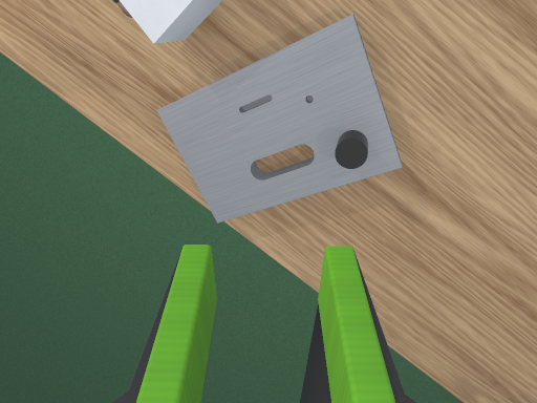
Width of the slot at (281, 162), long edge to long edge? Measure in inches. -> 0.7
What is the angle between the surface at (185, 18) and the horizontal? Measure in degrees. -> 90
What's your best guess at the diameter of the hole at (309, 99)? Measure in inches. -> 0.2
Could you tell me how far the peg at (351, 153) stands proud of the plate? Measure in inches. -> 0.8
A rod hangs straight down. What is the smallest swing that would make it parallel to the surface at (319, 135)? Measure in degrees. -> 90
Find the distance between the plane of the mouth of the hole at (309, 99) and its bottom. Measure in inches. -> 0.3
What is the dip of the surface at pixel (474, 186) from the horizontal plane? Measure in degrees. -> 0
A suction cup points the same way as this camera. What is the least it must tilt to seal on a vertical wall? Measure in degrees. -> 60
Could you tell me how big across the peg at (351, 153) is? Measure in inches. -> 0.9
